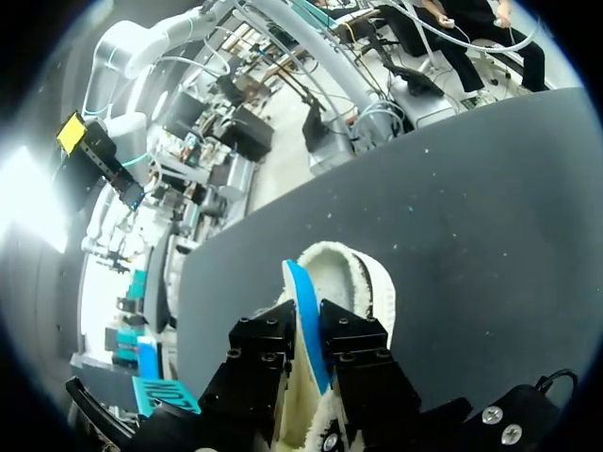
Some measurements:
The camera sees the shoe located at (369, 282) at a depth of 11.8 centimeters.
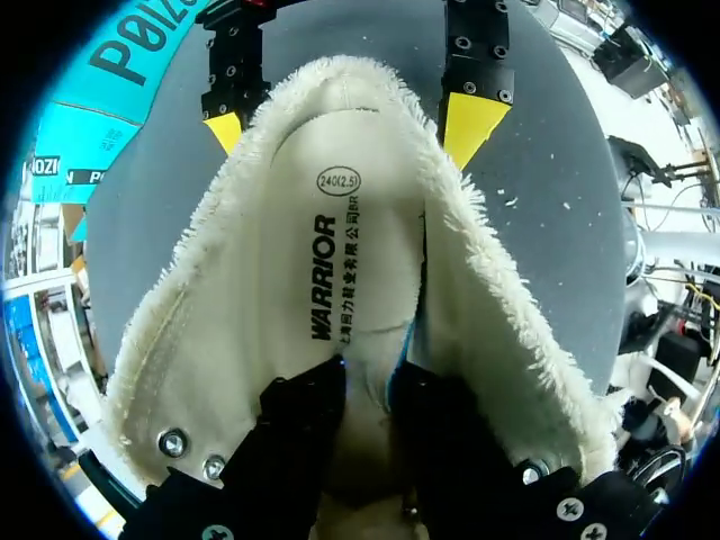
The camera sees the surface at (354, 371) at a depth of 9.6 centimeters.
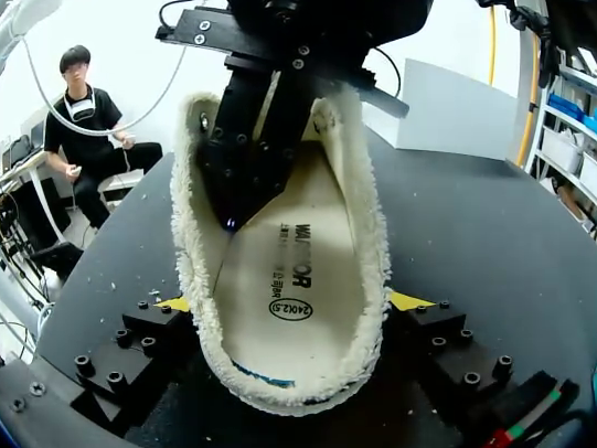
The camera sees the shoe located at (289, 281) at a depth of 10.5 centimeters.
